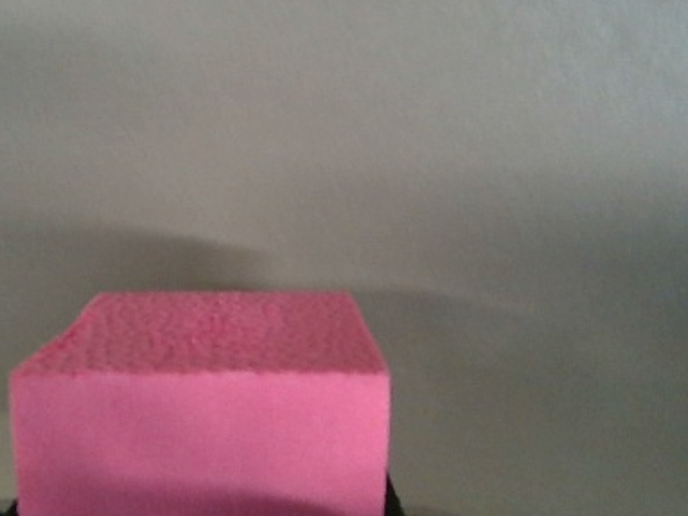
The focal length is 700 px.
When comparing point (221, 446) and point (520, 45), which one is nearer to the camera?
point (221, 446)

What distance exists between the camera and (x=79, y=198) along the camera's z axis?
0.198 meters

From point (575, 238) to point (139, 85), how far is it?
0.445 ft

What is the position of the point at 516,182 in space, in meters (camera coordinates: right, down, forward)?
(0.049, -0.022, 0.209)

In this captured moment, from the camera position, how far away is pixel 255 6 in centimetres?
18.7

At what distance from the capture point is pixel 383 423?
0.112 meters

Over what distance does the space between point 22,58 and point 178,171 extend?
5.4 centimetres

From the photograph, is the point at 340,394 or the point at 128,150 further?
the point at 128,150

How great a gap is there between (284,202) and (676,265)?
0.391 ft

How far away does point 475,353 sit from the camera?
224 mm

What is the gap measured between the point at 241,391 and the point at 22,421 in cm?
3.4

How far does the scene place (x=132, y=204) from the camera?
200 millimetres

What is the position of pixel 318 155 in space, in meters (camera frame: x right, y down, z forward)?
(-0.008, -0.030, 0.201)

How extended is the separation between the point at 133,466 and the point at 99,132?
11.6 centimetres

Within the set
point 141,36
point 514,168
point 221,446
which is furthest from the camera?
point 514,168

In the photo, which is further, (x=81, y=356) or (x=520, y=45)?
(x=520, y=45)

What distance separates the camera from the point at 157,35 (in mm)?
186

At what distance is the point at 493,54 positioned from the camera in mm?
197

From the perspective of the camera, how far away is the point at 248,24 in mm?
188

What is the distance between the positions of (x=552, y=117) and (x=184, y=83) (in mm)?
105

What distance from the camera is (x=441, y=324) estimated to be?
0.220 meters

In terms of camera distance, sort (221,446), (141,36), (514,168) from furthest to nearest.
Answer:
(514,168) > (141,36) > (221,446)

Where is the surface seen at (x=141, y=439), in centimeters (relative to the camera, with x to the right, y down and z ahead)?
(-3.2, 2.8, 10.6)
